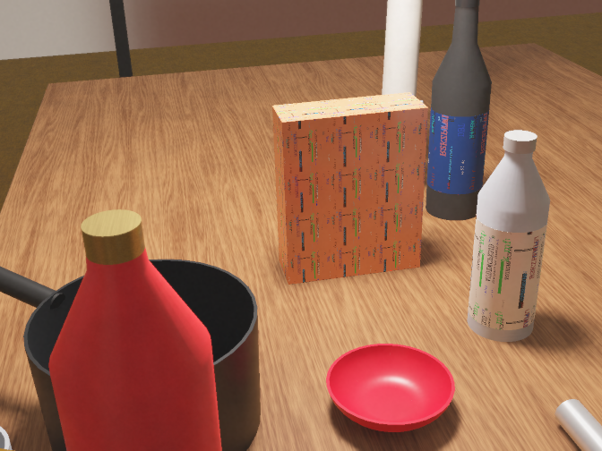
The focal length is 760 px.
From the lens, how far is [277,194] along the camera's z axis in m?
0.918

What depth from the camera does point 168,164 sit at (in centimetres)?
127.2

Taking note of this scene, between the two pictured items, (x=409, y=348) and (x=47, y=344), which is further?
(x=409, y=348)

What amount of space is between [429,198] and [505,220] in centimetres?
32.8

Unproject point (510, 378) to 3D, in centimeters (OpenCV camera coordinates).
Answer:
(20.4, 15.0, 75.0)

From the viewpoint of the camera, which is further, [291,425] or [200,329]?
[291,425]

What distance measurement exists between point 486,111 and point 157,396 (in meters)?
0.736

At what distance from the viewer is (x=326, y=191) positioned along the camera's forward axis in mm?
872

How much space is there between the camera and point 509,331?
31.43 inches

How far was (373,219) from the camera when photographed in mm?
901

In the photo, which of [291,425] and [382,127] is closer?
[291,425]

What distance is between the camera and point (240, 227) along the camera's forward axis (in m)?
1.055

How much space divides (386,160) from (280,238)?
6.44 inches

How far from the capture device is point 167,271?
2.455 feet

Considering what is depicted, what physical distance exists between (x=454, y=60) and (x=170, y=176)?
1.621 ft

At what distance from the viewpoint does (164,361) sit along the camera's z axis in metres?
0.384

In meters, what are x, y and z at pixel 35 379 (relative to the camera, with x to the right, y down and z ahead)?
(-0.217, 0.126, 0.615)
